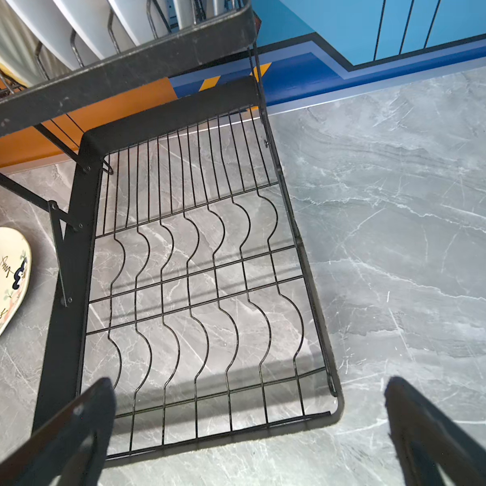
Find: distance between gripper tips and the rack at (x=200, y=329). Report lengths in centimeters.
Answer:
The fingertips are 25.1 cm from the rack at (x=200, y=329).
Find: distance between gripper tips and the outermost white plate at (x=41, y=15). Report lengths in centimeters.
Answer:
The fingertips are 19.2 cm from the outermost white plate at (x=41, y=15).
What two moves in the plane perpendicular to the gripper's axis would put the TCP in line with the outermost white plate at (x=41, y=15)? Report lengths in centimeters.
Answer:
The sideways and vertical offset from the gripper's axis to the outermost white plate at (x=41, y=15) is 10.6 cm left and 12.0 cm up.
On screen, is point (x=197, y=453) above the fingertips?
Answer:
No.
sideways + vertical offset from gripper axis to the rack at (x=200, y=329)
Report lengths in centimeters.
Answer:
In the gripper's own frame, pointing the fingers straight at the rack at (x=200, y=329) calls for a shift of 6.3 cm left and 15.4 cm down.
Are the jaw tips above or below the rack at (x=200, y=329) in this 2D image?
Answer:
The jaw tips appear below the rack at (x=200, y=329) in the 2D image.
